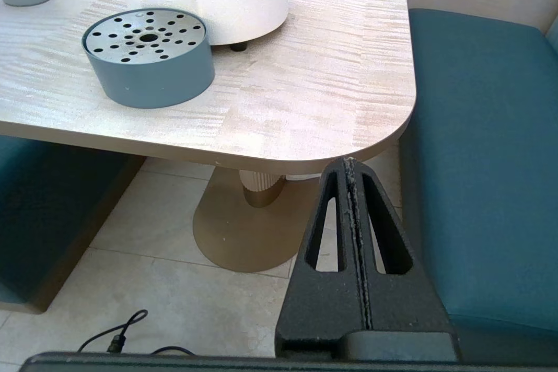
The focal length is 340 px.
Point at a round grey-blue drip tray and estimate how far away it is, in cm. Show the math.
Location: (148, 55)
Edge pixels: (94, 70), (209, 45)
Size in the image = sqrt((209 - 94)^2 + (70 - 45)^2) = 118 px
Real size ≈ 12.0 cm
Depth = focal length * real size / size in the image = 340 * 12.0 / 118 = 34.6 cm
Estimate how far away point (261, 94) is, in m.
0.417
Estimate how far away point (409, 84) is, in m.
0.444
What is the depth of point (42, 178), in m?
0.776
